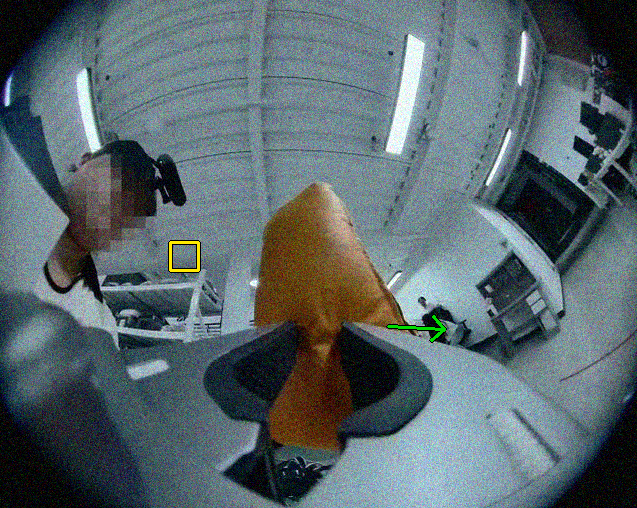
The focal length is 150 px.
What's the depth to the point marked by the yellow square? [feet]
Approximately 6 feet.
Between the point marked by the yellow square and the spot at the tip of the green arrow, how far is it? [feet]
Approximately 14 feet.
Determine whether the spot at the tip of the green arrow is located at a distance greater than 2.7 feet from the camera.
Yes.
